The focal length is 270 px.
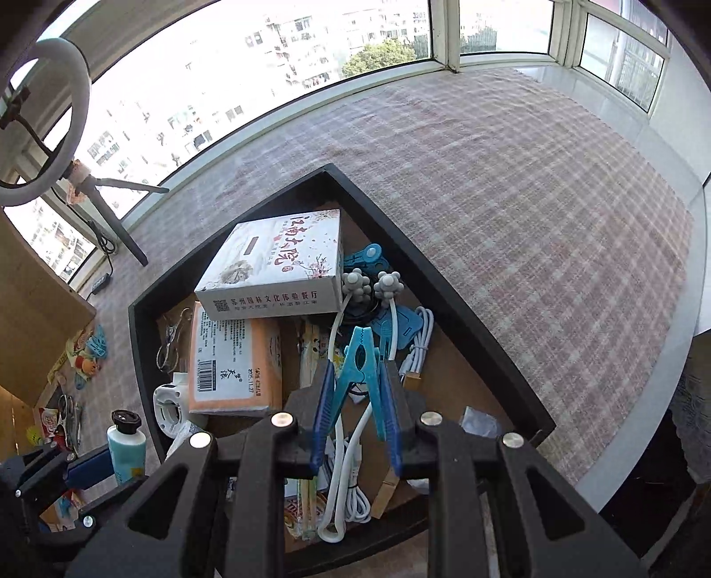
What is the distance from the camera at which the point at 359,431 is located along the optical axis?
184 millimetres

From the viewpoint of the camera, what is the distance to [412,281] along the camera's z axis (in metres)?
0.24

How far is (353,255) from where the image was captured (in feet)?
0.87

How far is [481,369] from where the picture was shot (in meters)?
0.20

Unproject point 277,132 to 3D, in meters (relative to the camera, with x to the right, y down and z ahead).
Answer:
(-0.149, -0.306, 0.431)

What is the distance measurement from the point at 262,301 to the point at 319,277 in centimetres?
5.0

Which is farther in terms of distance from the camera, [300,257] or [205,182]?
[205,182]

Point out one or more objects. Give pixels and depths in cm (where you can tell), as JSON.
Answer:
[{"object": "tube", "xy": [127, 449]}, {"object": "blue clothespin", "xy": [360, 369], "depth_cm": 11.3}]

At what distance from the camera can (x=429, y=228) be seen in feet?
0.95

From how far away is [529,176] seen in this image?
0.30 meters

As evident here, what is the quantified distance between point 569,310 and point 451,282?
13.7 centimetres

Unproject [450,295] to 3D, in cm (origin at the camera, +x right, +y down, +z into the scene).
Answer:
(7.3, 0.0, 20.3)

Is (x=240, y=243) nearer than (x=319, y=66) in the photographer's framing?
Yes

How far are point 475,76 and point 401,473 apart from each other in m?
0.76

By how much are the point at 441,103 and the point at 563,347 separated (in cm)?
45.5

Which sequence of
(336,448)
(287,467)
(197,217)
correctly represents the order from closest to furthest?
(287,467) < (336,448) < (197,217)

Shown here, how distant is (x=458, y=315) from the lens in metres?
0.20

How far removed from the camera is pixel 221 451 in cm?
6.5
